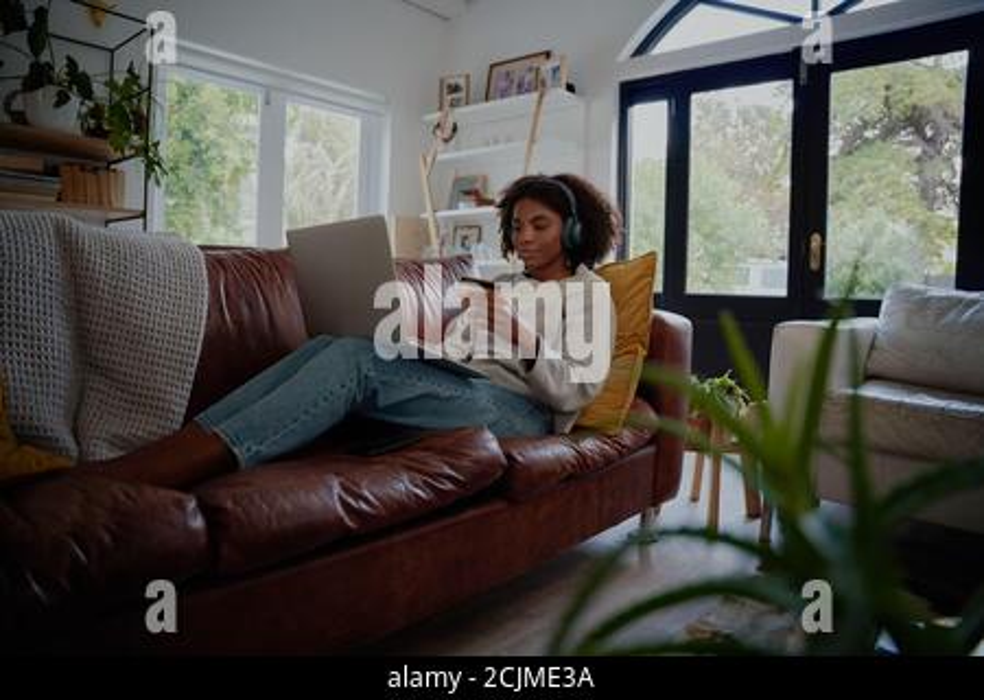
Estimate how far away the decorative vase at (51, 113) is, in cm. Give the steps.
Edge pixels: (24, 110), (78, 110)
Physical size ≈ 23.0 cm
Apparent size = 78 − 24 = 54 px
Focal length ≈ 660 px
Depth = focal length × physical size ÷ apparent size = 660 × 23.0 ÷ 54 = 281.1 cm
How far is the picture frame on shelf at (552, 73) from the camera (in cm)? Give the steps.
Edge pixels: (554, 54), (554, 88)
Physical size ≈ 20.2 cm
Apparent size = 88 − 54 = 34 px
Depth = focal length × physical size ÷ apparent size = 660 × 20.2 ÷ 34 = 392.1 cm
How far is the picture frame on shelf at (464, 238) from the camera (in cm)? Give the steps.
Edge pixels: (451, 238), (481, 238)
Physical size ≈ 20.1 cm
Apparent size = 481 − 451 = 30 px
Depth = focal length × physical size ÷ apparent size = 660 × 20.1 ÷ 30 = 442.2 cm
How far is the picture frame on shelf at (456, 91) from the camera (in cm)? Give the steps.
Edge pixels: (454, 73), (454, 108)
Physical size ≈ 23.7 cm
Apparent size = 108 − 73 = 35 px
Depth = focal length × physical size ÷ apparent size = 660 × 23.7 ÷ 35 = 446.9 cm
